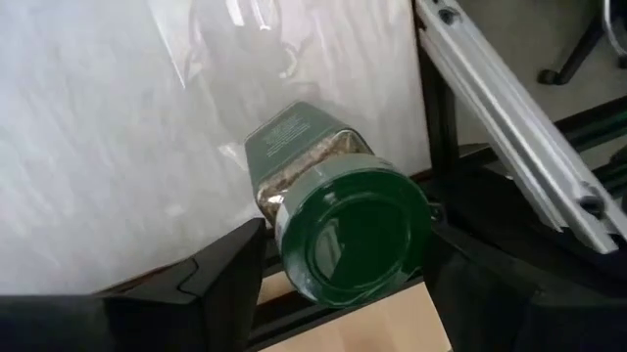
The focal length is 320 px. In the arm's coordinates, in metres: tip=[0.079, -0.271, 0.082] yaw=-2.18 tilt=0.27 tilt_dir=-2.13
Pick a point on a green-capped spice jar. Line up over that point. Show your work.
Green-capped spice jar: at (343, 225)
Going straight down, the gripper lands at: (344, 234)
Gap right in the image ≈ -0.008 m
Gap up in the image ≈ 0.013 m
Image right, in the arm's axes = (cos(yaw), sin(yaw)) = (cos(-2.18), sin(-2.18)) = (-0.572, -0.820)
Image up, in the arm's axes = (-sin(yaw), cos(yaw)) = (0.820, -0.572)
Move = gap right × image right + gap up × image up = -0.008 × (-0.572, -0.820) + 0.013 × (0.820, -0.572) = (0.015, -0.001) m
New position = tip + move = (0.079, -0.271) + (0.015, -0.001) = (0.094, -0.272) m
Distance to move = √(0.015² + (-0.001)²) = 0.015 m
Lined up already (within 0.02 m)? 0.015 < 0.02, so yes
